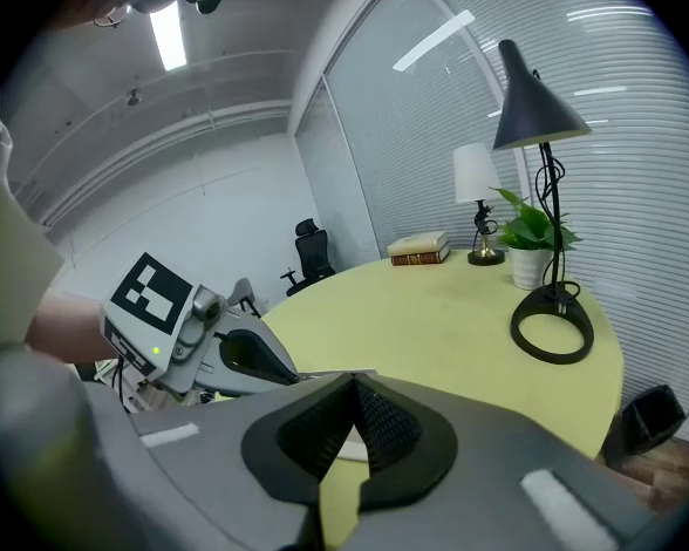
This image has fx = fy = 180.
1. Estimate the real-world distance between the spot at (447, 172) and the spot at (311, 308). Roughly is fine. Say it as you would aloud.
Eighty-nine centimetres
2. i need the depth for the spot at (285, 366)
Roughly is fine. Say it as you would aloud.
Eighteen centimetres
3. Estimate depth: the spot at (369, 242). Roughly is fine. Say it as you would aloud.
One hundred fifty-eight centimetres
